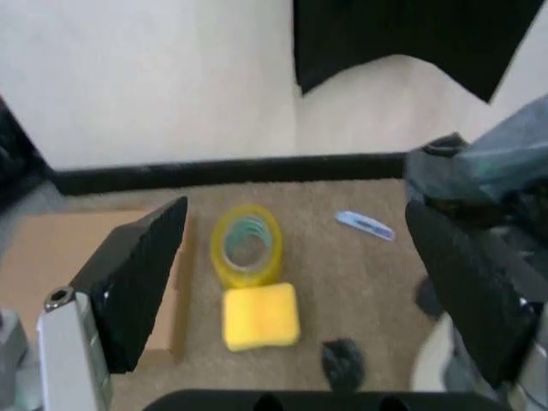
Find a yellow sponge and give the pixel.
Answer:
(261, 316)

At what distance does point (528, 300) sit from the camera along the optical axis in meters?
0.069

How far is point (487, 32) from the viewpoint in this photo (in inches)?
12.59

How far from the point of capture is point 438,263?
10.1cm

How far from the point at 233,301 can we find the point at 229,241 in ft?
0.286

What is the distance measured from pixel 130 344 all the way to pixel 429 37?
0.433 m

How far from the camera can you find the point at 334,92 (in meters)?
0.465

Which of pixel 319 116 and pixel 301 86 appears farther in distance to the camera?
pixel 319 116

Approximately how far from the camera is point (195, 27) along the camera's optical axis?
39.0 cm

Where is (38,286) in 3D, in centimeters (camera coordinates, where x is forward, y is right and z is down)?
(41.6, -35.8, 8.9)

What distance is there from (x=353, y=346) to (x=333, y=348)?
1.22 inches

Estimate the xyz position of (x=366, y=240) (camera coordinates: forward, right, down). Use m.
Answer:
(0.520, 0.176, 0.046)

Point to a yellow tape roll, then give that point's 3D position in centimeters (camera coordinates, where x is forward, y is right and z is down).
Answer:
(247,245), at (50.1, -4.7, 5.1)

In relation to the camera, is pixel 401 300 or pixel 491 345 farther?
pixel 401 300

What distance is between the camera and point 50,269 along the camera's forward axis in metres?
0.429

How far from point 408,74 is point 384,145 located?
114 mm

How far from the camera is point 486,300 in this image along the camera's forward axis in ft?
0.261

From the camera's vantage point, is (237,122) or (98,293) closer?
(98,293)

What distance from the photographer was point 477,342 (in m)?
0.084
